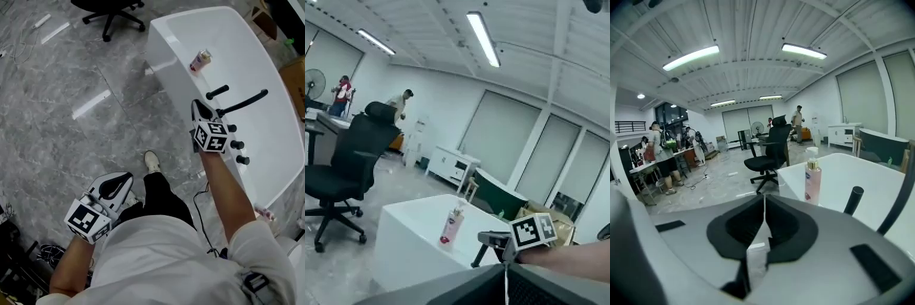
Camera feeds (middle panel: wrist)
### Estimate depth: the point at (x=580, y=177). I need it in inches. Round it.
Somewhere near 109 in.

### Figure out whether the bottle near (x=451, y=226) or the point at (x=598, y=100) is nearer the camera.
It's the bottle near (x=451, y=226).

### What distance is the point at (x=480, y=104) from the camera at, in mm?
Approximately 4109 mm.

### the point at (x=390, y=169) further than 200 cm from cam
yes

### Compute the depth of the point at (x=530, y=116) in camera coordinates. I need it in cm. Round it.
351 cm or so.

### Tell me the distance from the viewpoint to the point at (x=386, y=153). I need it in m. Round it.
Maybe 4.44 m.

